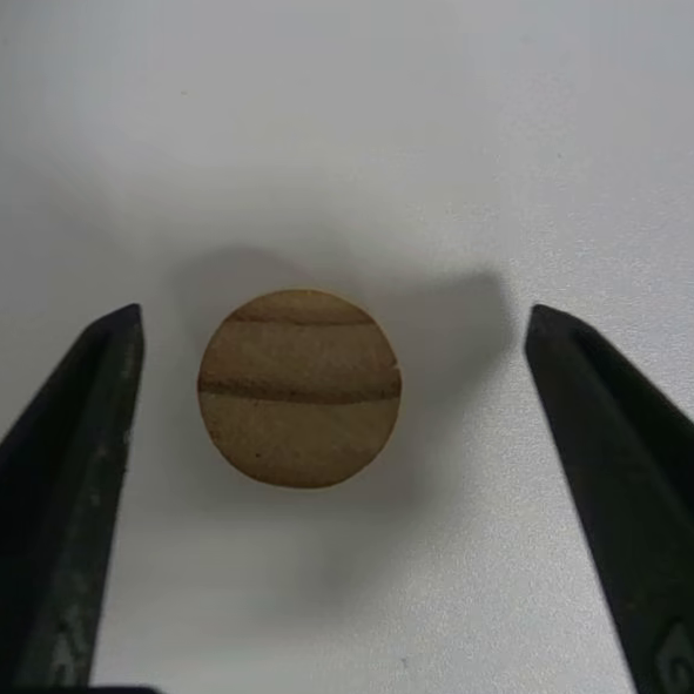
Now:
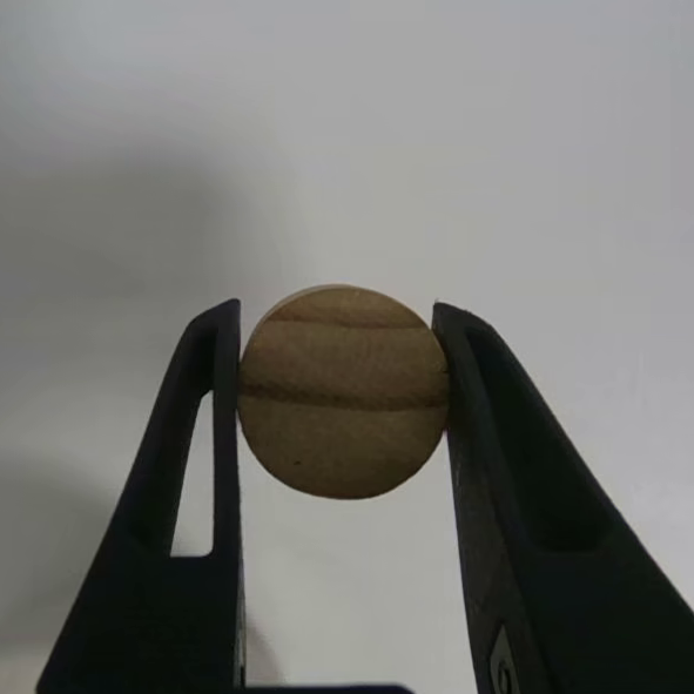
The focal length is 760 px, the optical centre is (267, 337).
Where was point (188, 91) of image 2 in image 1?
[0, 169]
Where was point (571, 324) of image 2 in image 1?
hidden
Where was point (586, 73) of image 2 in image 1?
[593, 110]
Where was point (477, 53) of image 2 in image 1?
[427, 89]
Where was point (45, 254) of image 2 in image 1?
out of view
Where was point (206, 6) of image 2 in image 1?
[16, 41]
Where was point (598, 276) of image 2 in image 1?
hidden
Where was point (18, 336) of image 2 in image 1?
out of view
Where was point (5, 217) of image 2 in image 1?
out of view
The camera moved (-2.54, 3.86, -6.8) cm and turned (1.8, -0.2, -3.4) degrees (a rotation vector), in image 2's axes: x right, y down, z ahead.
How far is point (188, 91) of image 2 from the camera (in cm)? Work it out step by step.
Match in image 1: (0, 169)
Lens distortion: small
With the camera's turn undone = (0, 169) rotated by (-1.8, 0.2, 3.4) degrees = (14, 179)
Shift in x = 14 - 188 = -174 px
Pixels from centre = 14 - 267 = -253 px
Depth = (focal length · move right - pixels from centre · move ahead) / shift = (760 · (-2.54) - (-253) · (-6.8)) / (-174) = (-1930.4 - 1720.4) / (-174) = -3650.8 / (-174) = 21.0 cm
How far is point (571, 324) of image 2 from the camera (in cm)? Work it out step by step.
Match in image 1: hidden, so can't triangulate
Estimated depth ≈ 20.7 cm
